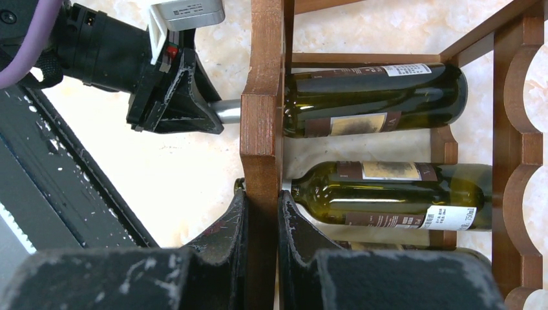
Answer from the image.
By my estimate, the surface at [94, 290] is 3.1 centimetres from the camera.
Measured from the camera, the closer of the surface at [201, 20] and the surface at [529, 110] is the surface at [201, 20].
The range from the camera to the surface at [529, 239] is 21.3 centimetres.
Ranking the surface at [359, 35] and the surface at [272, 73] by depth, the farther comes out as the surface at [359, 35].
In this image, the depth of the surface at [186, 239] is roughly 38.0 centimetres.
The surface at [186, 239] and the surface at [529, 239] are 36.1 centimetres apart.
